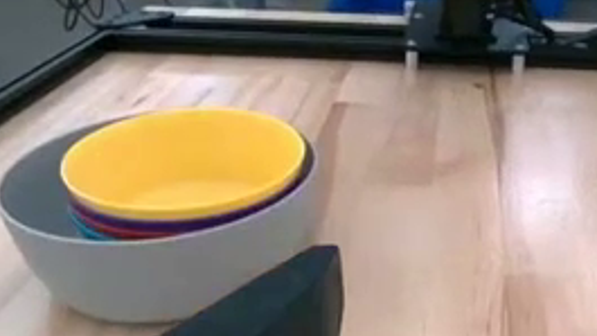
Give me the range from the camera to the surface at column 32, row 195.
430 mm

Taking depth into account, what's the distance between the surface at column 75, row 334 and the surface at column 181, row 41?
509 mm

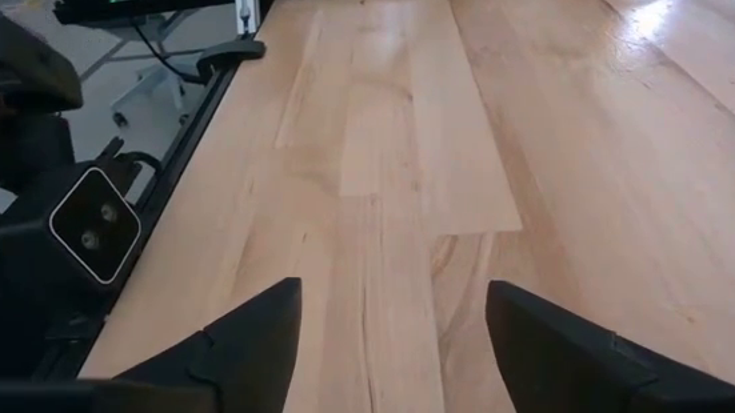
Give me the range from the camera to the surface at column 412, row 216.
222 mm

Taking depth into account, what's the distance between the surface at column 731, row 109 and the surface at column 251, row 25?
406 mm

